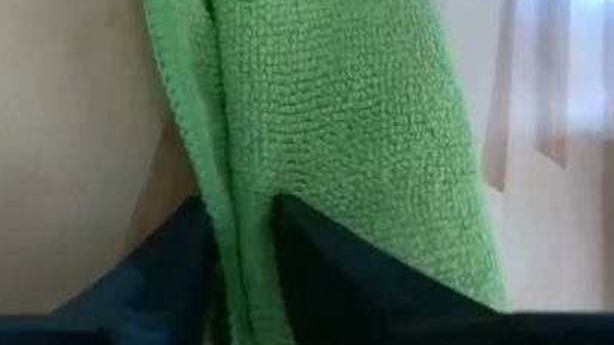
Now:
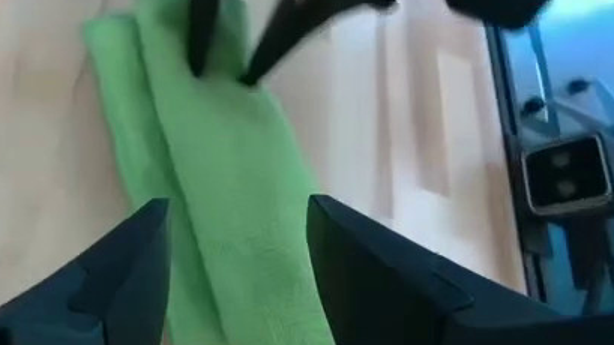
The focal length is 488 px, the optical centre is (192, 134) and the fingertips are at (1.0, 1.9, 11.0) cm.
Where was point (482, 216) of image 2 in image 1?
[594, 196]
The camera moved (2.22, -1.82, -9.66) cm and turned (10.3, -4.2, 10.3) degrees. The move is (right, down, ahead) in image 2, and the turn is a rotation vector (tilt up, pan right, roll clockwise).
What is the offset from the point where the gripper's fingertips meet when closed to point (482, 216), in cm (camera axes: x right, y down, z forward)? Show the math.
Same point in image 1: (594, 196)
Lens distortion: small
With the camera's turn undone = (594, 196) rotated by (-10.3, 4.2, -10.3) degrees = (684, 210)
Parallax in x = 684 - 482 = 202 px
Pixels from centre = 684 - 192 = 492 px
Depth = (focal length × move right - pixels from centre × move ahead) / parallax = (488 × 2.22 - 492 × (-9.66)) / 202 = (1083.36 - (-4752.72)) / 202 = 5836.08 / 202 = 28.9 cm
Right of the camera ≈ 17.4 cm
Down from the camera ≈ 5.0 cm
From the fingertips = (right, down, depth) - fingertips = (17.4, 5.0, 28.9) - (1.0, 1.9, 11.0) = (16.4, 3.1, 17.9) cm
Between the fingers? no
